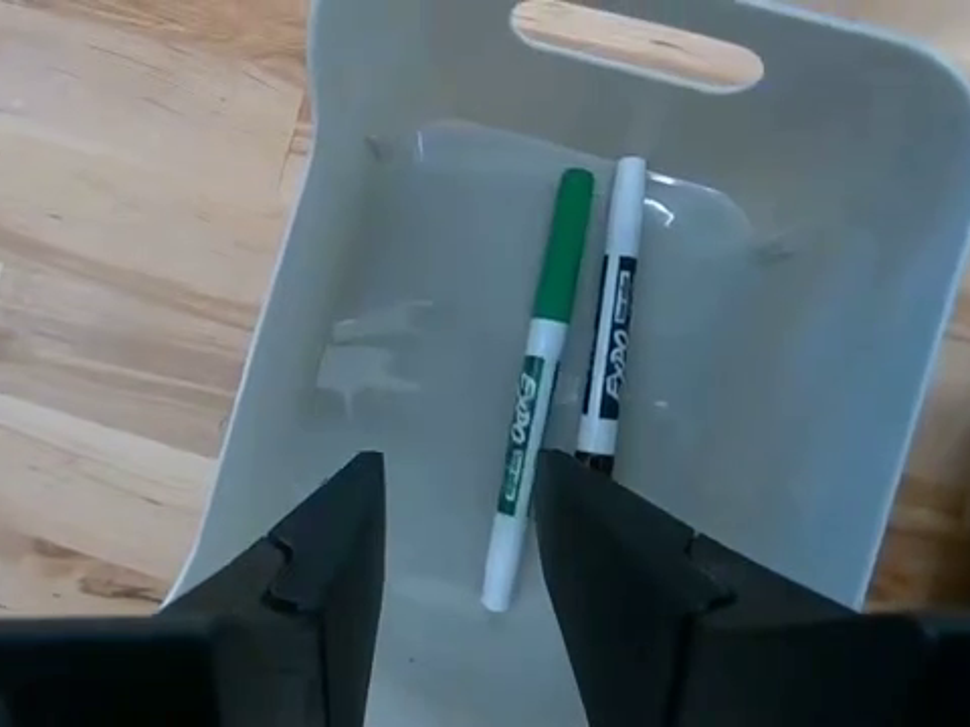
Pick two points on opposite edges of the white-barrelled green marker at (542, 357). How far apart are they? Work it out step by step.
Physical size ≈ 13.9 cm
Edge pixels: (492, 610), (580, 171)
Size in pixels = √((580 - 492)² + (610 - 171)²) = 448 px
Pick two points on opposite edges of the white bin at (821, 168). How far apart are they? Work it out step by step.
Physical size ≈ 13.7 cm
Edge pixels: (271, 294), (907, 442)
Size in pixels = √((907 - 271)² + (442 - 294)²) = 653 px
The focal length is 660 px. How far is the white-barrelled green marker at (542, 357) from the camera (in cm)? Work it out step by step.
Depth = focal length · physical size / size in pixels = 660 · 13.9 / 448 = 20.5 cm
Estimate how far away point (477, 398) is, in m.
0.207
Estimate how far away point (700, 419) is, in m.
0.199
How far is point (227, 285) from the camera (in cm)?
21.8
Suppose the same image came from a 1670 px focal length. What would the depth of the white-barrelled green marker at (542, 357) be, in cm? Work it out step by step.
Depth = focal length · physical size / size in pixels = 1670 · 13.9 / 448 = 51.8 cm
